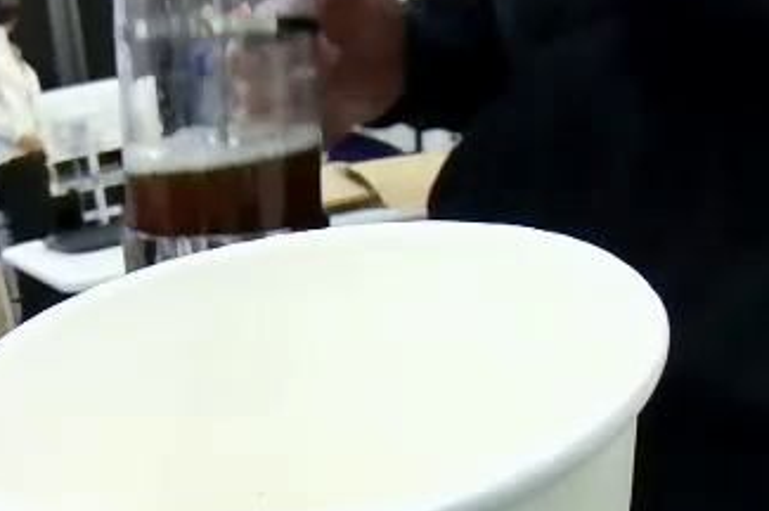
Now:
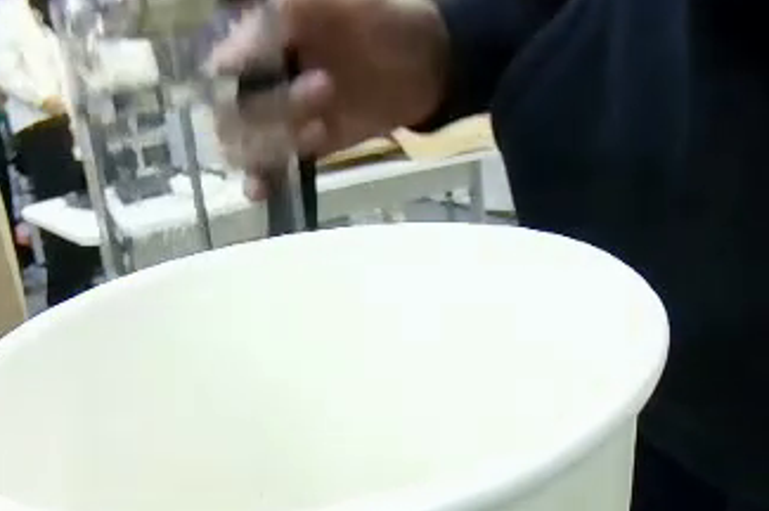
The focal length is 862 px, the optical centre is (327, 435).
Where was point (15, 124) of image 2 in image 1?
out of view
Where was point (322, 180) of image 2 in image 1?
hidden
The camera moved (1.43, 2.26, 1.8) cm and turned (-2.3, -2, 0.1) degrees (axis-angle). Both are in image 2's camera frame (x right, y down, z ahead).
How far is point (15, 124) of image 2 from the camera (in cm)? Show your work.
Match in image 1: out of view, so can't triangulate
Depth: about 382.3 cm
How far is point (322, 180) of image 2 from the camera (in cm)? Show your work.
Match in image 1: hidden, so can't triangulate
Depth: about 162.0 cm
